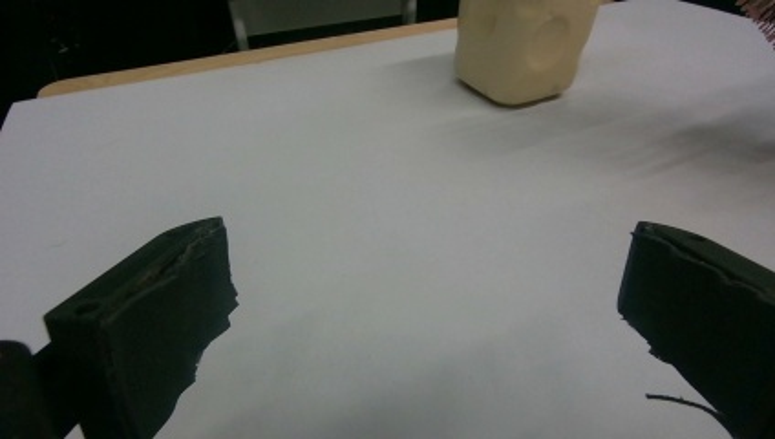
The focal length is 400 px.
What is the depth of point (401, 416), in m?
0.143
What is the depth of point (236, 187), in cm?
24.1
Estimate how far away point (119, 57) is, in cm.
144.9
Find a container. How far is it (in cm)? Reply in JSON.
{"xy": [525, 42], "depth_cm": 27.9}
